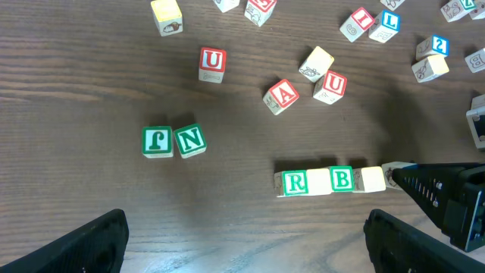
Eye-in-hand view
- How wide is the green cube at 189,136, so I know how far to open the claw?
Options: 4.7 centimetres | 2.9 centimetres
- 2.9 centimetres
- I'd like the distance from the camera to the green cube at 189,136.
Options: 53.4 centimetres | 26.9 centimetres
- 26.9 centimetres
